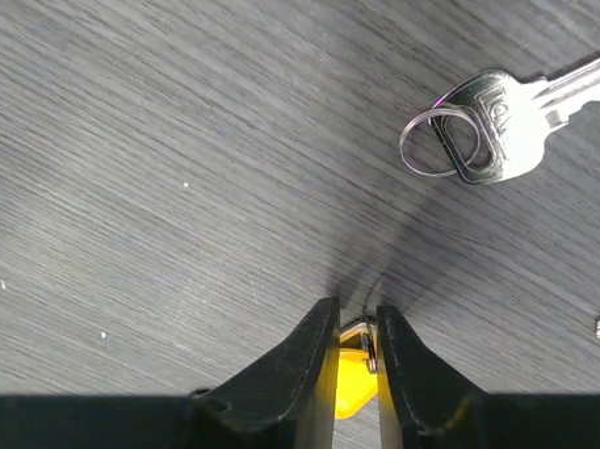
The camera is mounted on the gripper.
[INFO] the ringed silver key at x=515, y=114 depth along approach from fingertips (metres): 0.009
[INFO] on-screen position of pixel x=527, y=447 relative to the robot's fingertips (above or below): below
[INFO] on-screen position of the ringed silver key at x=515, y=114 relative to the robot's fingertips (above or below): above
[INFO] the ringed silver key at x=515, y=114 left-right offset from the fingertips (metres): right: 0.034
